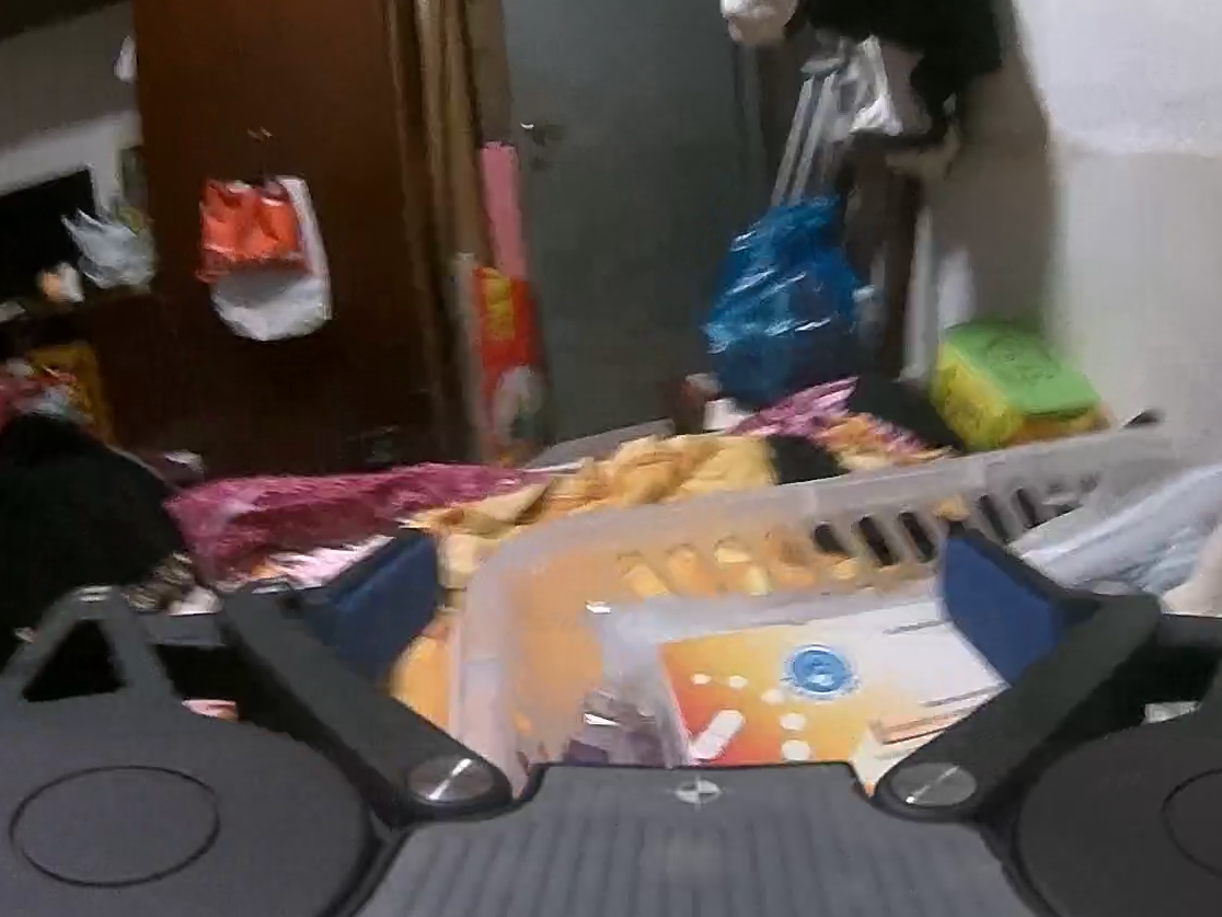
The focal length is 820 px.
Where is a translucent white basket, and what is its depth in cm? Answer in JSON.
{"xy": [510, 675], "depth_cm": 18.9}
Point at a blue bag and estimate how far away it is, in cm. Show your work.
Pixel: (784, 323)
Opposite edges: (706, 322), (859, 282)
Apparent span = √((859 − 706)² + (322 − 282)²) = 158 px
Real span ≈ 31.0 cm
Distance from the camera = focal length × real span / apparent span = 820 × 31.0 / 158 = 160.9 cm
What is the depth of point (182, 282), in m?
1.96
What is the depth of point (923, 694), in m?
0.18
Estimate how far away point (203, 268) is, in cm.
193.4
